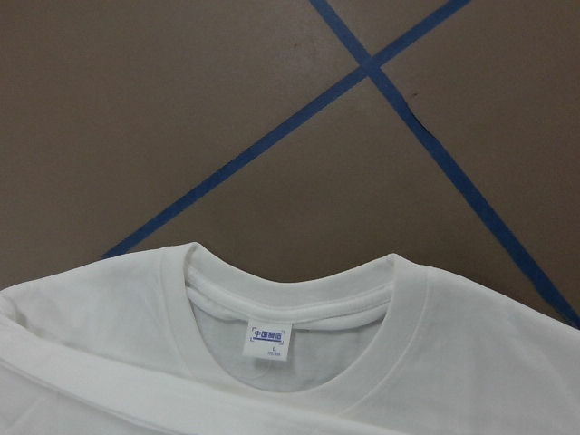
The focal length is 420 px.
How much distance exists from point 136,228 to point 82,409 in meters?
0.133

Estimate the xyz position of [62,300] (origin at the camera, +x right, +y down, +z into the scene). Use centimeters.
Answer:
(-17.4, 6.4, 31.7)

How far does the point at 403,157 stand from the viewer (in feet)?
0.948

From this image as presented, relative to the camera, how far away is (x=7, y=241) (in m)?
0.366

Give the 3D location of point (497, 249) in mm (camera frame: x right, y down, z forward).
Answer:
(130, 21, 264)

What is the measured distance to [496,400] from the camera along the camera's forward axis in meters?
0.240

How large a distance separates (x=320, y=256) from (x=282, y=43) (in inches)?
6.73

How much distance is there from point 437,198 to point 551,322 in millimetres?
97

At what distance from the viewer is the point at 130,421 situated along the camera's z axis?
0.280 m

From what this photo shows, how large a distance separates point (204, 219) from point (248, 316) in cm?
8.3

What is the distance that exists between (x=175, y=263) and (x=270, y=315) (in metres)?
0.079

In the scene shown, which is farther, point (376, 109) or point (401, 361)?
point (376, 109)

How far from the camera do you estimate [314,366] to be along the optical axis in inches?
10.84

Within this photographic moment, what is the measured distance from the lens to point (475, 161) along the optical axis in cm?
27.6

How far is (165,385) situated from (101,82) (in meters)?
0.261

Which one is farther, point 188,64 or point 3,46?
point 3,46

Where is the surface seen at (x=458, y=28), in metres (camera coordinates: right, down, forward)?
(0.117, -0.132, 0.294)

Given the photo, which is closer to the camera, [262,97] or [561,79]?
[561,79]

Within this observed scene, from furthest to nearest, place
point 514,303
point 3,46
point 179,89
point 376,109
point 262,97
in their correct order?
1. point 3,46
2. point 179,89
3. point 262,97
4. point 376,109
5. point 514,303

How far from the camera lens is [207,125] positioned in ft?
1.096

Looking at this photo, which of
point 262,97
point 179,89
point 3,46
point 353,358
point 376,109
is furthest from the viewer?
point 3,46

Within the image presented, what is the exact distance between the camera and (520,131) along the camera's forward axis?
10.70 inches

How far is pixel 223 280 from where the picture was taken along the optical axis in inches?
11.60
